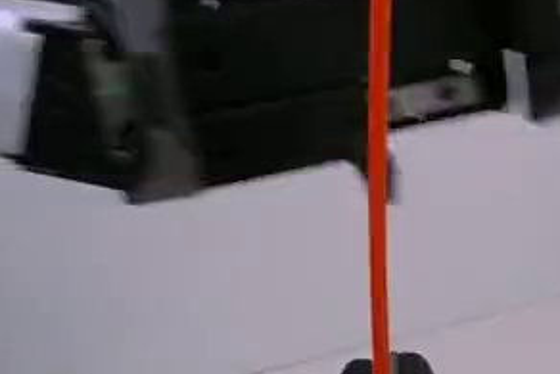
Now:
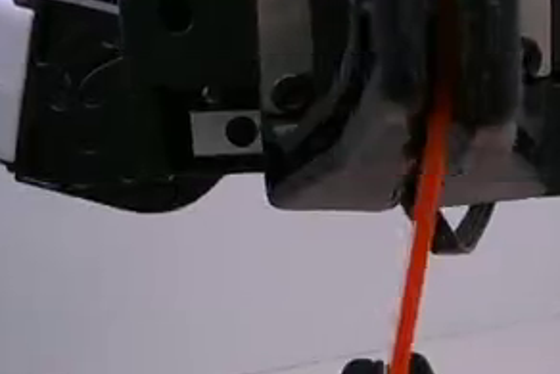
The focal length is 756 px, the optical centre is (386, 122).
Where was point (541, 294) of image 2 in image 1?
[546, 277]
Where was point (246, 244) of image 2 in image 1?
[252, 243]
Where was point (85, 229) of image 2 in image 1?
[93, 237]
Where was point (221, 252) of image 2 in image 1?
[228, 252]
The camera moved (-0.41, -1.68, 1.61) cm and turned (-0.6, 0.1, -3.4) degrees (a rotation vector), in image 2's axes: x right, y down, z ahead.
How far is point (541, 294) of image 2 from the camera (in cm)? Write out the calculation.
Same point in image 1: (546, 277)
Lens distortion: small
Corrected for the turn = (546, 277) rotated by (0.6, -0.1, 3.4) degrees = (535, 278)
Shift in y = 278 - 294 = -16 px
Pixels from centre = 278 - 122 = 156 px
Depth = (focal length * move down - pixels from centre * move ahead) / shift = (756 * (-1.68) - 156 * 1.61) / (-16) = (-1270.08 - 251.16) / (-16) = -1521.24 / (-16) = 95.1 cm
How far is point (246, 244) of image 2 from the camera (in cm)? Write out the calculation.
Same point in image 1: (252, 243)
Lens distortion: small
Corrected for the turn = (252, 243) rotated by (0.6, -0.1, 3.4) degrees = (244, 227)
Shift in y = 227 - 244 = -17 px
Pixels from centre = 227 - 122 = 105 px
Depth = (focal length * move down - pixels from centre * move ahead) / shift = (756 * (-1.68) - 105 * 1.61) / (-17) = (-1270.08 - 169.05) / (-17) = -1439.13 / (-17) = 84.7 cm
